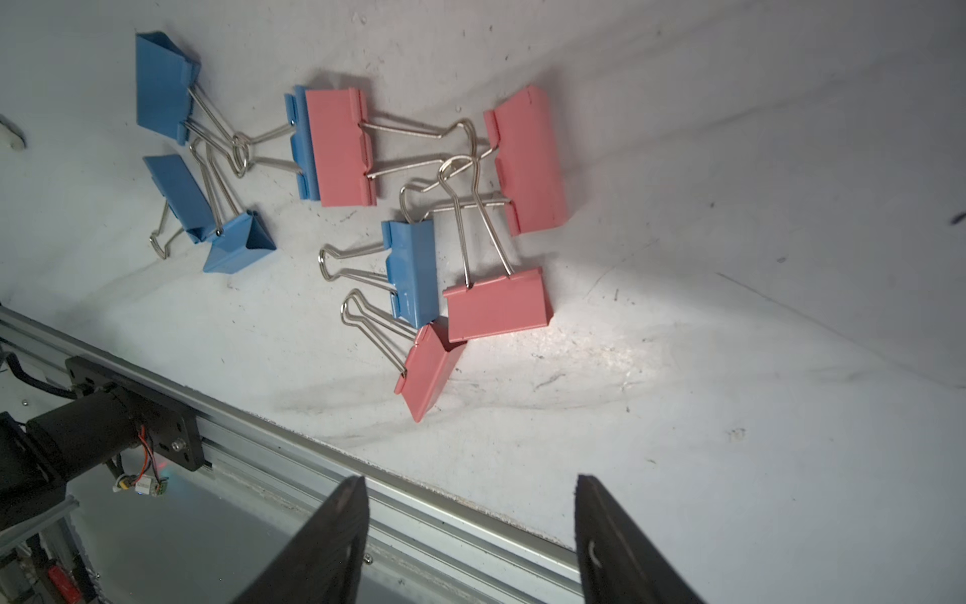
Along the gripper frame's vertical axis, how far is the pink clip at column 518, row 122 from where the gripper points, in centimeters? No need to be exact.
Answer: up 9
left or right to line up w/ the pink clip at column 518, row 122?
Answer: right
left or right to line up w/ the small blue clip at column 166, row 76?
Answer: left
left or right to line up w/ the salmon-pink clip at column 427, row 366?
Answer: left
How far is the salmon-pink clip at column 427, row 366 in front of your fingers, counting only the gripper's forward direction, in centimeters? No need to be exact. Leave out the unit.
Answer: 9
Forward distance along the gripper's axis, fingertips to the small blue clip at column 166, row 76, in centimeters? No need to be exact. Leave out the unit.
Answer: 16
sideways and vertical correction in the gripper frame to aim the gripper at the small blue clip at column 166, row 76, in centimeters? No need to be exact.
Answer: left 17, up 11
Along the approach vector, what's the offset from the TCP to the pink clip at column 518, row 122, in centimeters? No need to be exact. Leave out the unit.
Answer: 9
